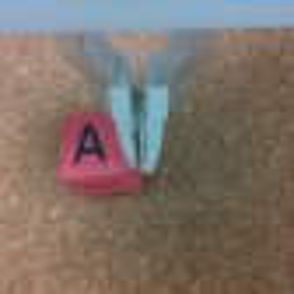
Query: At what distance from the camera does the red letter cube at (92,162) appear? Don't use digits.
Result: Seventeen centimetres
